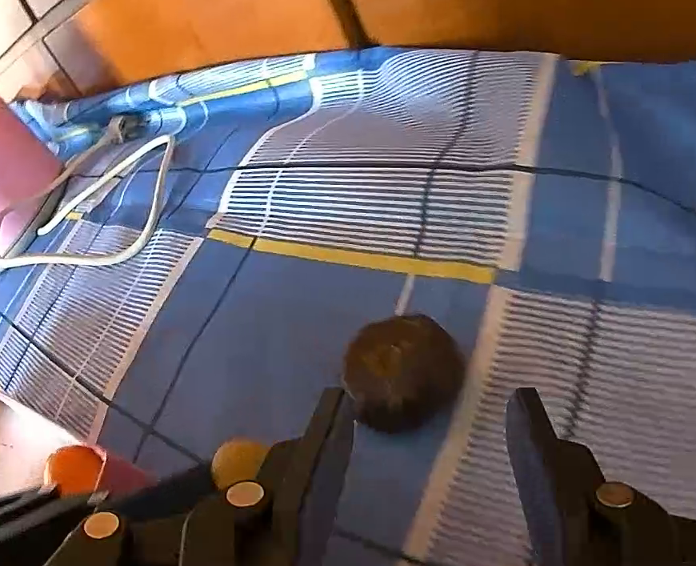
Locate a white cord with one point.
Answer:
(157, 202)

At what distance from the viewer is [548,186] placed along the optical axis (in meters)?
0.182

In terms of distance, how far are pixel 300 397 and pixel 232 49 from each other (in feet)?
0.961

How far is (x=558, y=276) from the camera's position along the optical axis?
172mm

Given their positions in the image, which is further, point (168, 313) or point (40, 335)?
point (40, 335)

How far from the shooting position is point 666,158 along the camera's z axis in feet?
0.562

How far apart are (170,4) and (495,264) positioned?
337 millimetres

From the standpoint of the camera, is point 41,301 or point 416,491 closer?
point 416,491

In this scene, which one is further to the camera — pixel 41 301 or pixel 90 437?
pixel 41 301

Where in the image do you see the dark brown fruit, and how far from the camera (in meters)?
(402, 370), 0.159 meters

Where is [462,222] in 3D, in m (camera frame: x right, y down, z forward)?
(0.047, -0.025, 0.199)

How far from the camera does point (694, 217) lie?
15.5 cm

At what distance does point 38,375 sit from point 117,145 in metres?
0.272

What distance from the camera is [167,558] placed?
71 mm

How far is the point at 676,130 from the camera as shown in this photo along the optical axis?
0.175 m

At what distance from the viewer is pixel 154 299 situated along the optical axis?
0.855ft

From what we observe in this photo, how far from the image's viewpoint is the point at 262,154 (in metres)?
0.290

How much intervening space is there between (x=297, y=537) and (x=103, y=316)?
0.831 feet

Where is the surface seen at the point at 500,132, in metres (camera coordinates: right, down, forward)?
(0.067, -0.068, 0.207)
